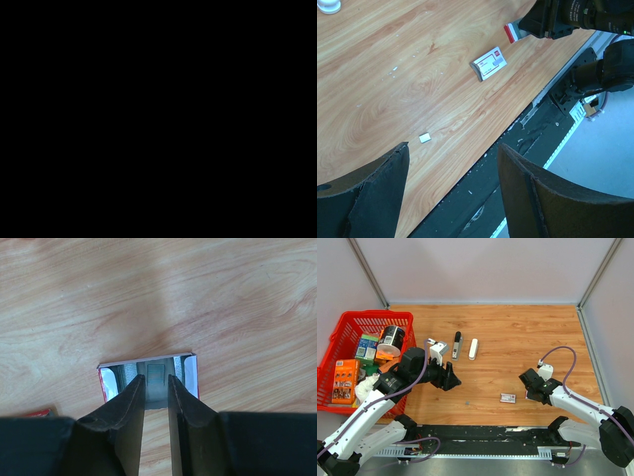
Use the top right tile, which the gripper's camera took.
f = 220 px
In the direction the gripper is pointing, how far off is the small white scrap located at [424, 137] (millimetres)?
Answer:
118
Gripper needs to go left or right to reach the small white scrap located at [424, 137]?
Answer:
left
